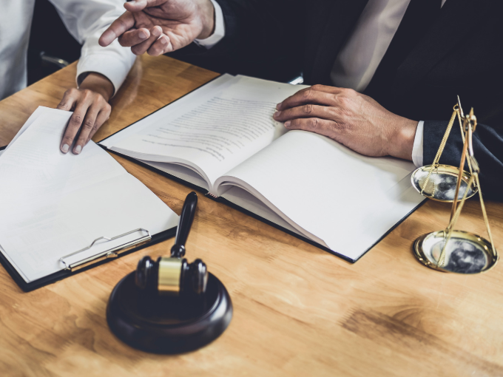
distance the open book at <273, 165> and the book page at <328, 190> 7.6 centimetres.
